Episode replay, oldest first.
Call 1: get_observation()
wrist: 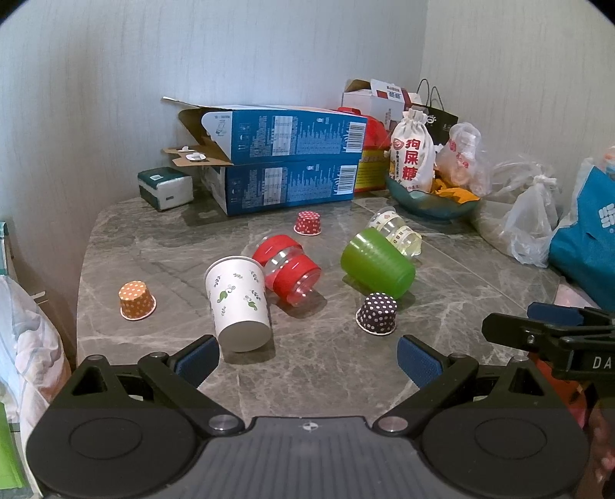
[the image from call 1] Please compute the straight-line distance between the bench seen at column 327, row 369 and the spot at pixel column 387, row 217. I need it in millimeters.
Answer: 263 mm
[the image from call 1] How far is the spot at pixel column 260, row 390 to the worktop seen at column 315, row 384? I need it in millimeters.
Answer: 52 mm
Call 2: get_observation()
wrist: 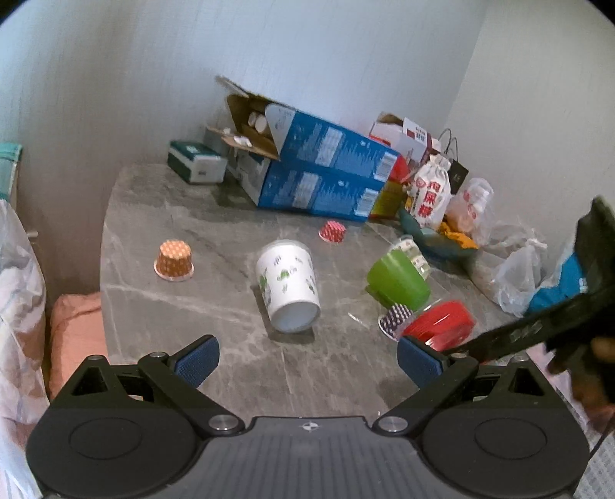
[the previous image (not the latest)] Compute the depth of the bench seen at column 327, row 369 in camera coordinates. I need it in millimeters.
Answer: 271 mm
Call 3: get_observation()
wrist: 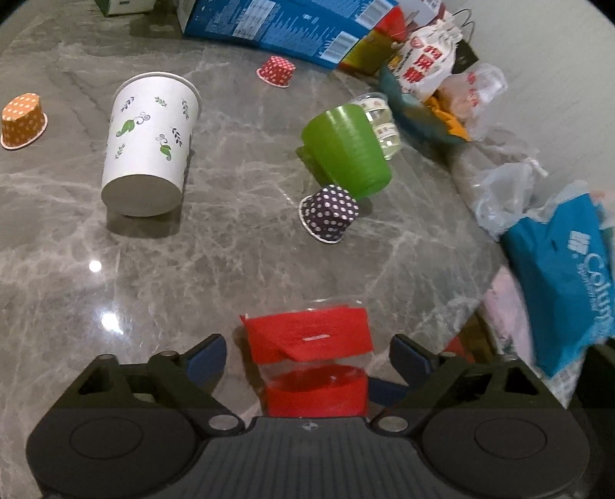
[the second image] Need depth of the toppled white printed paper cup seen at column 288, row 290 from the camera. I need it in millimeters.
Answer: 275 mm
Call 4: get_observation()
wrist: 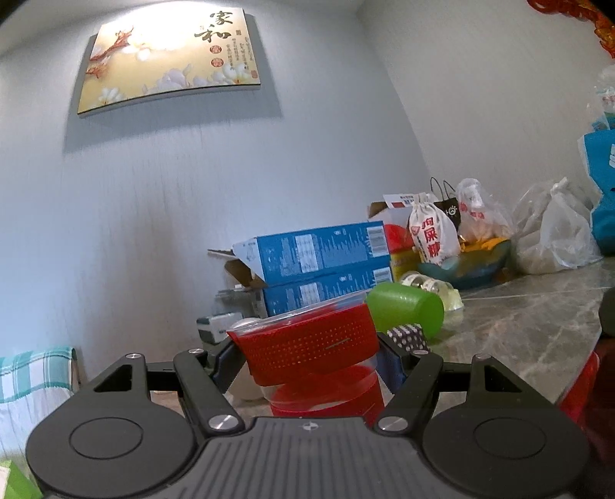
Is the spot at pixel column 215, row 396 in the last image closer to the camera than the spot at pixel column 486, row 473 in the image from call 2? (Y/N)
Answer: N
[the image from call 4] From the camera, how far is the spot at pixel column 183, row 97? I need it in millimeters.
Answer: 790 mm
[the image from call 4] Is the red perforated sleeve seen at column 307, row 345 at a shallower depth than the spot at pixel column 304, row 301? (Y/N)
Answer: Y
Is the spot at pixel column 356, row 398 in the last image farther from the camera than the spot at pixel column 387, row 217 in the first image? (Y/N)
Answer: N
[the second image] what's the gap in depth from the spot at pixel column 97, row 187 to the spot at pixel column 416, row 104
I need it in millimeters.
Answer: 351 mm
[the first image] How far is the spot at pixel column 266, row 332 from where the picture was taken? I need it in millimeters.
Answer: 266 mm
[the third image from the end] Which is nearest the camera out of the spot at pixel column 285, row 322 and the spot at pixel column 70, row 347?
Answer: the spot at pixel column 285, row 322
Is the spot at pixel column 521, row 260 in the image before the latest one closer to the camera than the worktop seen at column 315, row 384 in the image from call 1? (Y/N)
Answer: N
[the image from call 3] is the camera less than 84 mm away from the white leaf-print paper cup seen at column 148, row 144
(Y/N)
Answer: N
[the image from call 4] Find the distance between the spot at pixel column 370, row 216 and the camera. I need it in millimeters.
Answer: 978 mm
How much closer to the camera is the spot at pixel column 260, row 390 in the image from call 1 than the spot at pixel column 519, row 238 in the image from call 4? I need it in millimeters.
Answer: 273 mm
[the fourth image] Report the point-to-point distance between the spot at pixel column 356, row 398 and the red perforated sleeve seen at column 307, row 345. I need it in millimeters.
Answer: 33 mm
